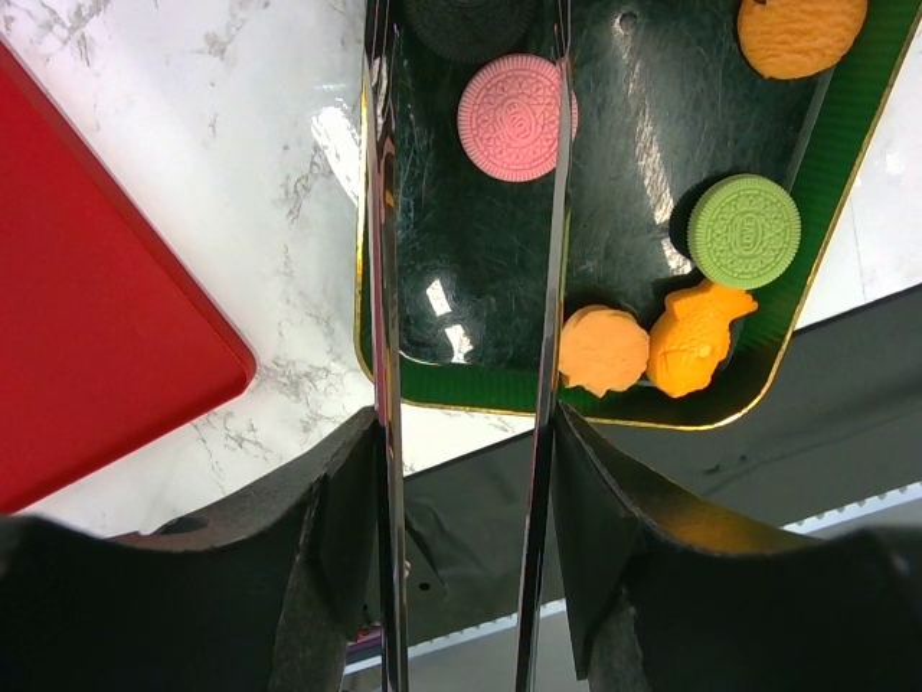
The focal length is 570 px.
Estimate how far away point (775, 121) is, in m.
0.22
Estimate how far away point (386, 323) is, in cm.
13.9
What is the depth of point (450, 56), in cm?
20.5
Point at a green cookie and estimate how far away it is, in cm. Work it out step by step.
Pixel: (744, 227)
Opposite edges: (744, 175), (744, 289)
Size in the image = 289 - 175 = 114 px
Physical size ≈ 4.4 cm
Distance from the camera = focal length * physical size / size in the image = 570 * 4.4 / 114 = 22.0 cm
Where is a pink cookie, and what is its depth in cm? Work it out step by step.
Pixel: (510, 101)
Opposite edges: (509, 55), (509, 180)
Size in the image = 180 - 55 = 125 px
Physical size ≈ 4.3 cm
Distance from the camera = focal length * physical size / size in the image = 570 * 4.3 / 125 = 19.6 cm
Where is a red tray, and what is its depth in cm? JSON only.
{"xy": [117, 349], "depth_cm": 25.6}
